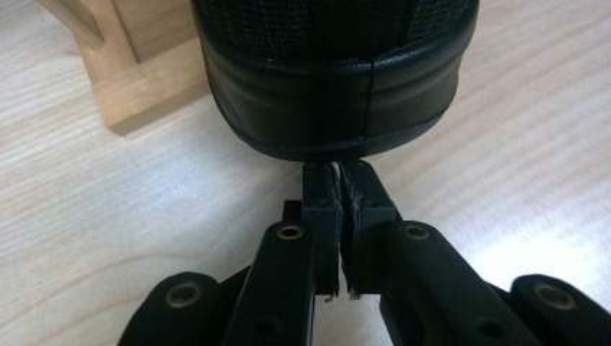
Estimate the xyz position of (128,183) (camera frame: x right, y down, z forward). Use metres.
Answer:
(-0.071, 0.004, 0.125)

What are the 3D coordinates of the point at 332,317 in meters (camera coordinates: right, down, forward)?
(0.009, 0.051, 0.109)

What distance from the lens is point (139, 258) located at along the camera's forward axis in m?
0.118

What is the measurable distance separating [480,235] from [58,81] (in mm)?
187

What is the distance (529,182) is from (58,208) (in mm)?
184

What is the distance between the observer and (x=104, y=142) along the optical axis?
0.425ft

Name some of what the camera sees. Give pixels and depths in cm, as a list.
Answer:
- black shoe [330, 80]: 6.1 cm

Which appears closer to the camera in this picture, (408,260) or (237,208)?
(408,260)

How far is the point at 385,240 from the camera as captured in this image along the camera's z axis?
0.247ft

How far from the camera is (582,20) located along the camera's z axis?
0.438 feet

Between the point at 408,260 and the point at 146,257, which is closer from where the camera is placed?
the point at 408,260

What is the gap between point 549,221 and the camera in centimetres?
11.4

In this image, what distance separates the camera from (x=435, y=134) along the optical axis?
0.124 m

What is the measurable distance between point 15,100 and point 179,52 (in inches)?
3.11

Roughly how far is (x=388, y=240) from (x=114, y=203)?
0.352ft

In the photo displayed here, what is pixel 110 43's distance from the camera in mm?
130

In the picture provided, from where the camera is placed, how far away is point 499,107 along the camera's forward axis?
126 mm
